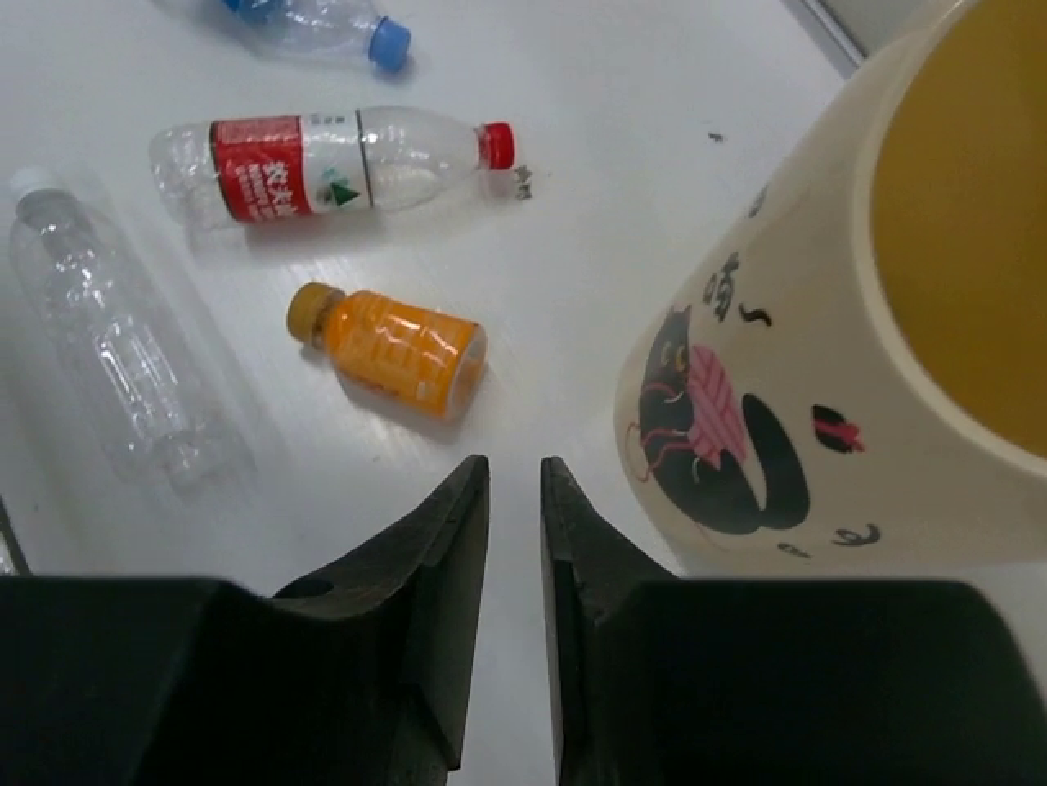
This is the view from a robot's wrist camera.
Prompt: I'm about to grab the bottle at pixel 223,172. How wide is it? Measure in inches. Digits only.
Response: 2.3

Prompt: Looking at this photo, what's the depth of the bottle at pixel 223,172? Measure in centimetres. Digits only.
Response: 38.8

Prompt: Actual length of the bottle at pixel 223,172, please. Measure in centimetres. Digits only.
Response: 22.6

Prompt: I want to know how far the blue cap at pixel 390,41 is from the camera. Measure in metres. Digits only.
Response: 0.467

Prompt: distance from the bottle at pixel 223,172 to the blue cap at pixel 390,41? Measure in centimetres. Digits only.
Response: 16.8

